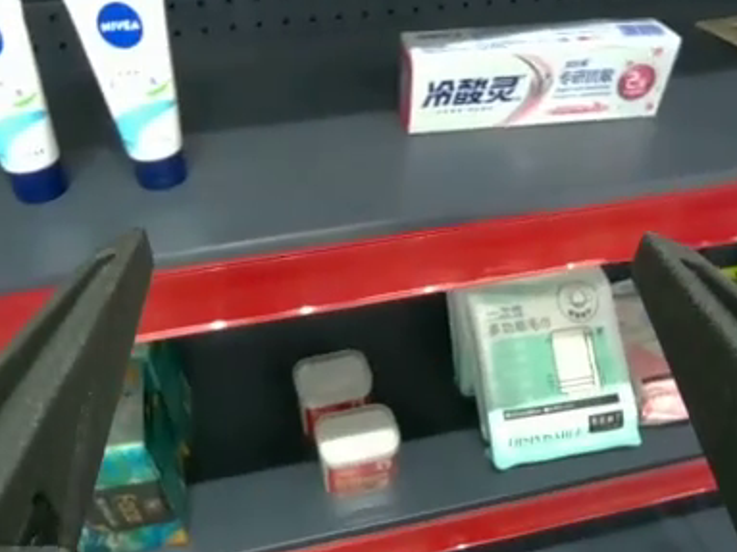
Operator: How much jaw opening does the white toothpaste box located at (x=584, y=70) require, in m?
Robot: 0.066 metres.
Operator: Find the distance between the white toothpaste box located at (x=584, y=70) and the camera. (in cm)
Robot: 42.7 centimetres.
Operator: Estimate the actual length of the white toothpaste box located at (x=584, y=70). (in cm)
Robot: 18.7 centimetres.
